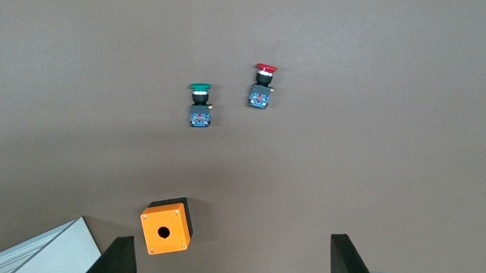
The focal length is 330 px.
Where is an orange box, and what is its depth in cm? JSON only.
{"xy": [166, 217], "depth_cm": 59.3}
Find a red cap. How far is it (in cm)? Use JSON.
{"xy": [264, 67], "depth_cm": 60.3}
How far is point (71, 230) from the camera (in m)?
0.60
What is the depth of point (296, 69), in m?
0.62
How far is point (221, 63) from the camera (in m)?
0.62
